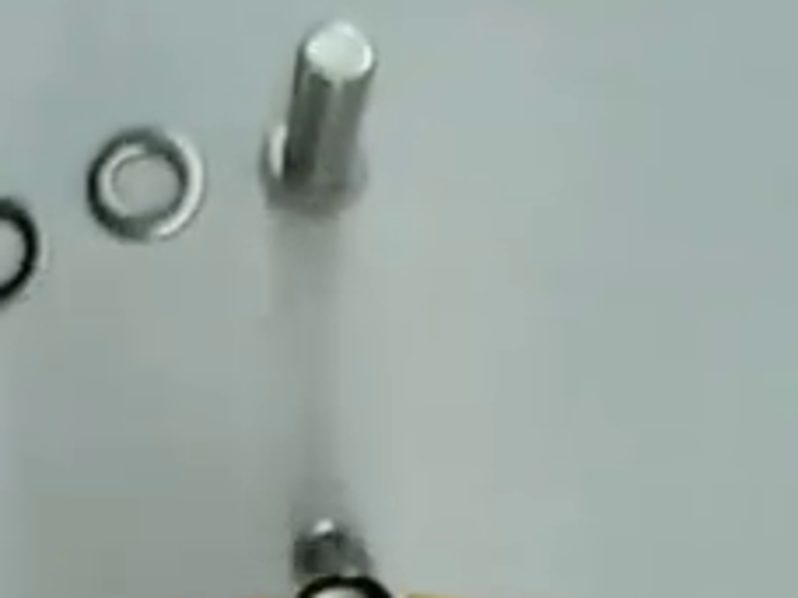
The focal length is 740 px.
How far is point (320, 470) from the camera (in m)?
0.201
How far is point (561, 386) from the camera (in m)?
0.214
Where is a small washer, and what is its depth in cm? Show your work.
Pixel: (159, 222)
Edges: (89, 183), (201, 183)
Size in pixels = 201 - 89 = 112 px
Real size ≈ 3.5 cm
Distance from the camera = focal length × real size / size in pixels = 740 × 3.5 / 112 = 23.1 cm
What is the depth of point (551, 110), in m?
0.241
